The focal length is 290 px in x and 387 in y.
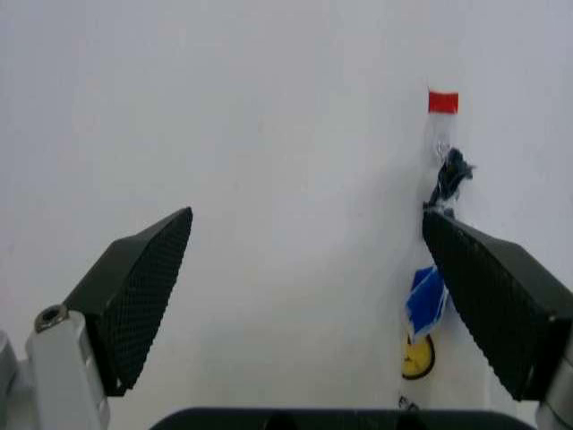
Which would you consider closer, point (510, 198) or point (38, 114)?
point (38, 114)

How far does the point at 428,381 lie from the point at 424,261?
0.135 meters

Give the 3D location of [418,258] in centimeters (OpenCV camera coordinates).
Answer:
(21.4, 4.9, 46.2)

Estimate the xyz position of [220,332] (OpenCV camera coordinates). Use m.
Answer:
(-0.094, 0.127, 0.427)

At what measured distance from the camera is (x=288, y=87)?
0.415m

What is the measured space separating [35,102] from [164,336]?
0.944ft

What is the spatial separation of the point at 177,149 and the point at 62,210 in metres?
0.166

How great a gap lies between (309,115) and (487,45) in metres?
0.298

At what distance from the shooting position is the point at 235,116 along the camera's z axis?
409 mm

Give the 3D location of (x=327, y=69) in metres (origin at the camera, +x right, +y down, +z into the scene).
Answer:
(0.062, -0.162, 0.421)

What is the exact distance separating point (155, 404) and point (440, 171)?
1.607ft

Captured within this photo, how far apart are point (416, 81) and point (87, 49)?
18.34 inches

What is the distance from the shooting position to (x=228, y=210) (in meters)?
0.417

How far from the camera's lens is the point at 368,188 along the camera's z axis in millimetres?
442

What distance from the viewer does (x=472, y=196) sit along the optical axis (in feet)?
1.530

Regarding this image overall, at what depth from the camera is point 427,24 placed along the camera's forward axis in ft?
1.428

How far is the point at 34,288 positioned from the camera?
39.0 cm

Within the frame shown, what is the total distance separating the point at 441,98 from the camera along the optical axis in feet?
1.462

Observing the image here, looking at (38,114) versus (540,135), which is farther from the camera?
(540,135)

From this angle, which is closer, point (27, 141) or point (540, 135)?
point (27, 141)

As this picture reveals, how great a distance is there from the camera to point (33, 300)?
0.391 meters
